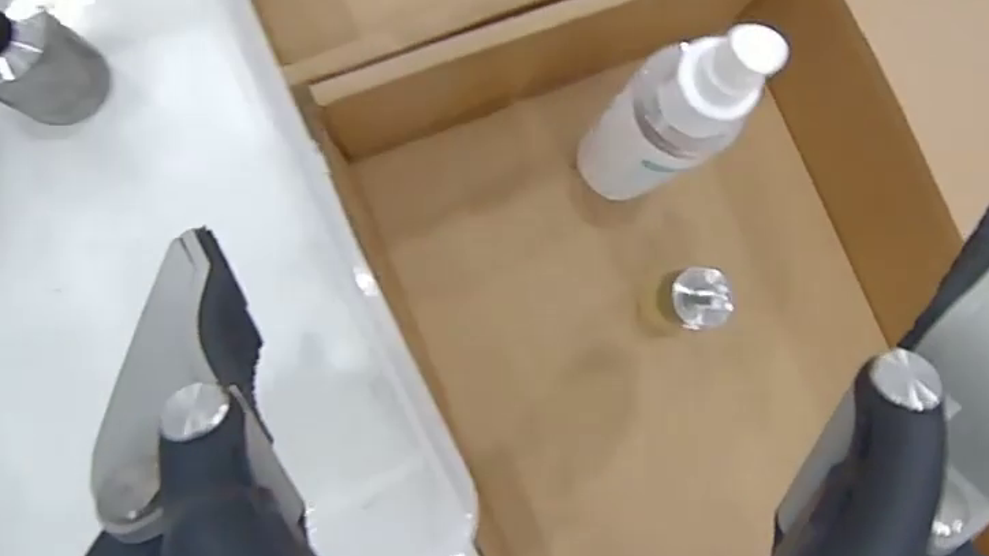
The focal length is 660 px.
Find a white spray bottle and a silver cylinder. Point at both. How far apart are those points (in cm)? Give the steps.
White spray bottle: at (670, 116), depth: about 20.4 cm
Silver cylinder: at (21, 55), depth: about 22.0 cm
Offset across the image: about 22.2 cm
Depth offset = 22.0 - 20.4 = 1.6 cm
Distance = sqrt(offset across the image^2 + depth offset^2) = sqrt(22.2^2 + 1.6^2) = 22.3 cm
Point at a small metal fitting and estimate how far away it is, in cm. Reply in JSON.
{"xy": [697, 301], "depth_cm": 25.2}
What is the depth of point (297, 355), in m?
0.265
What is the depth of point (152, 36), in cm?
27.7
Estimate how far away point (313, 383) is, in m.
0.265
